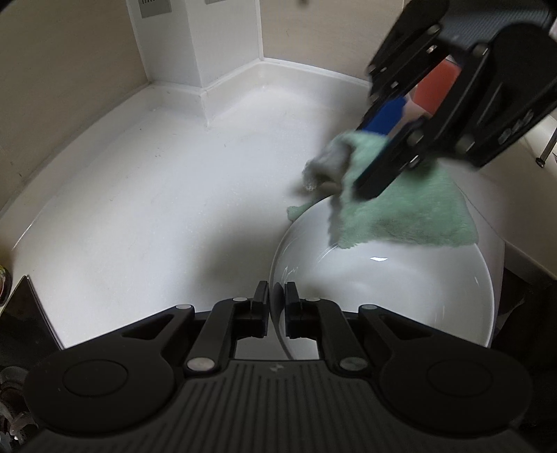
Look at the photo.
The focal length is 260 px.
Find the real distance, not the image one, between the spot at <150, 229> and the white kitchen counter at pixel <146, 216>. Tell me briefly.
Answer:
Just about 21 mm.
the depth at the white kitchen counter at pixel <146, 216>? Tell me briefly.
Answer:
Around 275 mm.
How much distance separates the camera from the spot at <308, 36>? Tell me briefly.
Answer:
Close to 306 mm.
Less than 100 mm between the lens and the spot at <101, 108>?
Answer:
nope
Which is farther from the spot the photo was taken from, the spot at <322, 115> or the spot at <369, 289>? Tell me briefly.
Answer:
Farther: the spot at <322, 115>
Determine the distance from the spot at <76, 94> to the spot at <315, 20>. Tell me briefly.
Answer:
Around 364 mm.
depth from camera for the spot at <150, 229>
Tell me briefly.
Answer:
About 265 mm from the camera.
